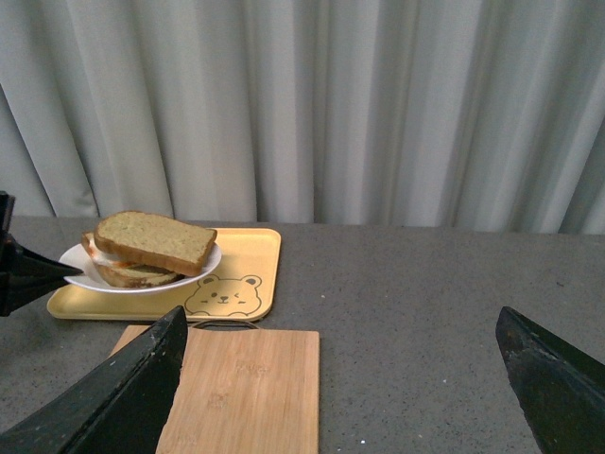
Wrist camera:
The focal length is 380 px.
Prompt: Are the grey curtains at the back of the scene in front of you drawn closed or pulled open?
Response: The grey curtains are drawn closed.

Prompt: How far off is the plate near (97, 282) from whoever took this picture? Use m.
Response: Somewhere near 0.478 m.

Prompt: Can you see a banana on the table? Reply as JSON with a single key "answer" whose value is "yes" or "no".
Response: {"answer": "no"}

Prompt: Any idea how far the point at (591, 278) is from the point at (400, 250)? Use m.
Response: Roughly 0.291 m in a straight line.

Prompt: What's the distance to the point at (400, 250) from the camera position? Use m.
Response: Approximately 0.653 m.

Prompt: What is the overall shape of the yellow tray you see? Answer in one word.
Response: Rectangular

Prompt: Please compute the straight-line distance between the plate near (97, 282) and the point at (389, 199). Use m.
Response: My estimate is 0.523 m.

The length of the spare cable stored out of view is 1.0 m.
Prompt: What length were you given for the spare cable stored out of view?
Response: The spare cable is 1.0 m long.

